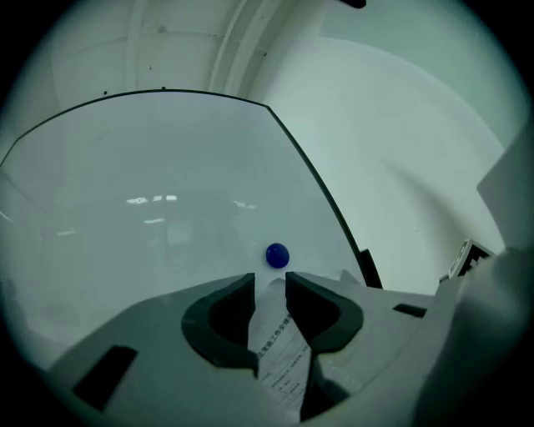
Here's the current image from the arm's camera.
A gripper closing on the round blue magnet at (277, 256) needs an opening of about 28 millimeters.
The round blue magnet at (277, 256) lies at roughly 139 millimeters from the camera.
